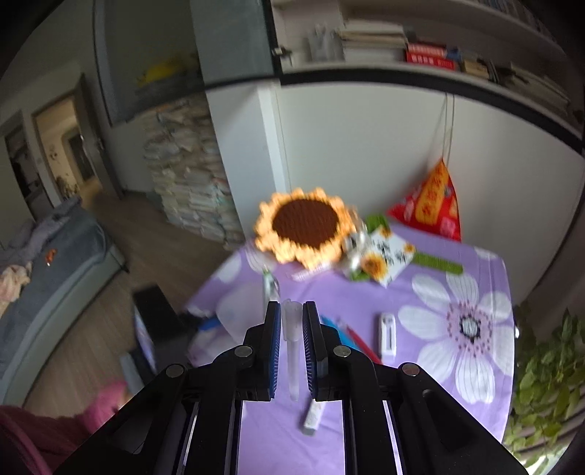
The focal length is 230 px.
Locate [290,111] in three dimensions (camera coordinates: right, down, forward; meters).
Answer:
(0.001, -0.435, 0.615)

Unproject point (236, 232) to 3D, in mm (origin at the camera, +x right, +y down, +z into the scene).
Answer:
(-296, -94, 1206)

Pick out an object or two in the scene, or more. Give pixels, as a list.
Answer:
- clear pen (293, 347)

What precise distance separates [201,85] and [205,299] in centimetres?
46.0

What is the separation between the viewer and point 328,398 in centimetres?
6.8

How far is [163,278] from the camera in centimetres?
119.1

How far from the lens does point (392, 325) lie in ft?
0.97

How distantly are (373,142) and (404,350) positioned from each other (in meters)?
0.54

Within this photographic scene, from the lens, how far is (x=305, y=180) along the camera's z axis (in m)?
0.77

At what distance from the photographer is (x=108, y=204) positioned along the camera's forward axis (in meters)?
2.46

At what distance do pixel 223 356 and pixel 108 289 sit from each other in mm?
1661

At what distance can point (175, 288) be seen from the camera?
112.9 centimetres

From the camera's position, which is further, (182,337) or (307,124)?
(307,124)

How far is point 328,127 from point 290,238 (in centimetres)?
40.8

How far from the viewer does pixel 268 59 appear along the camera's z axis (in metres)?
0.50

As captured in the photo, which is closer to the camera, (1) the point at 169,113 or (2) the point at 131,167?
(1) the point at 169,113

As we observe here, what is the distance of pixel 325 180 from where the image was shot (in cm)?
73.0

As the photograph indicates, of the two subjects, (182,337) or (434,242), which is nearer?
(182,337)
